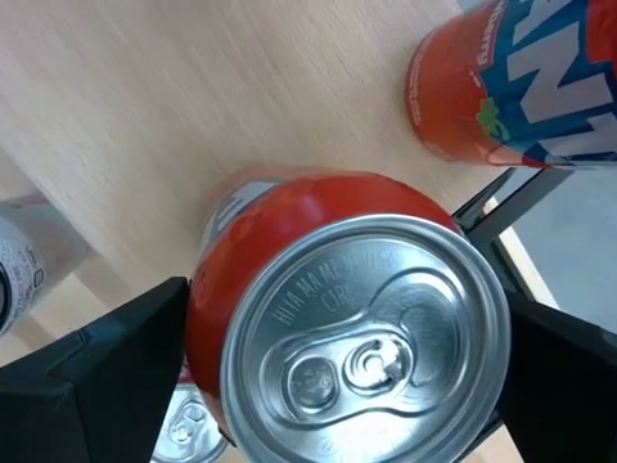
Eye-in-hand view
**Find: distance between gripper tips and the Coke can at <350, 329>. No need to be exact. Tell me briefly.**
From the end effector fingertips to the Coke can at <350, 329> it is 3 cm.

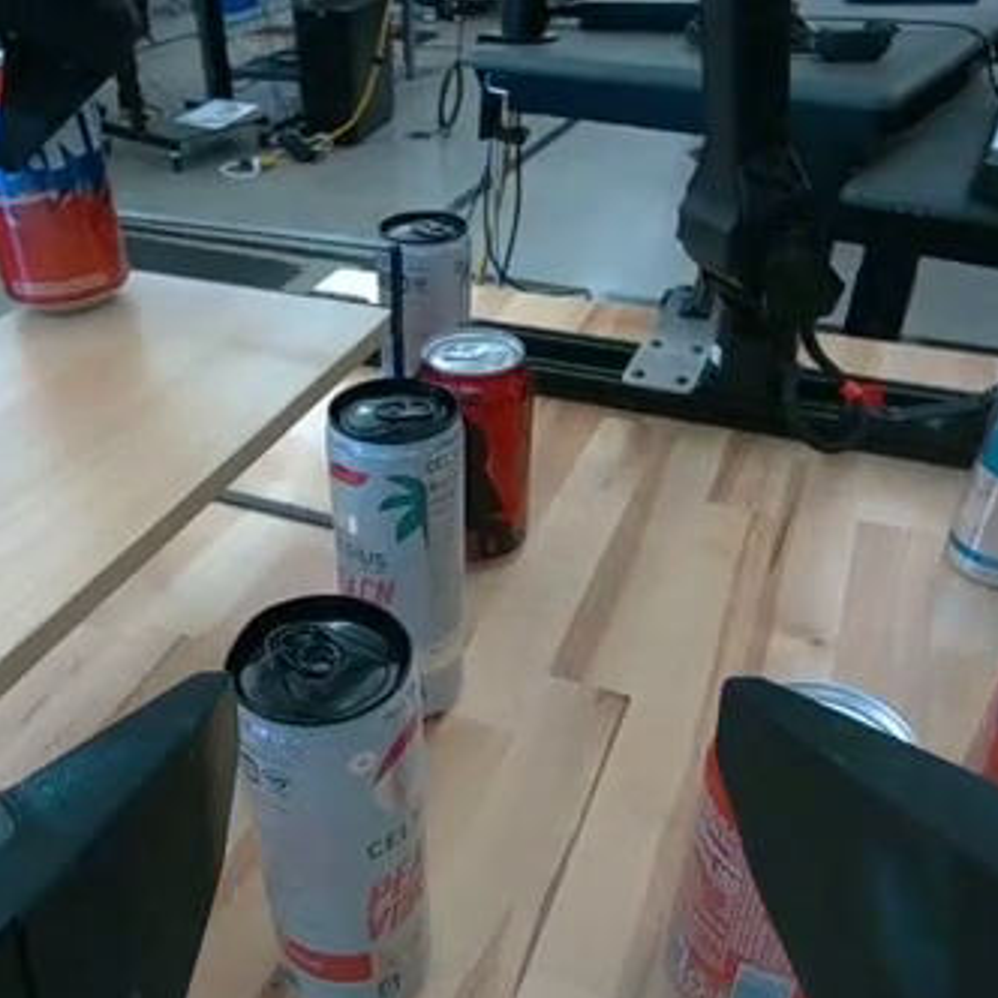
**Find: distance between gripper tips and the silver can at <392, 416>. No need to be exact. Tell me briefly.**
From the end effector fingertips to the silver can at <392, 416> it is 30 cm.

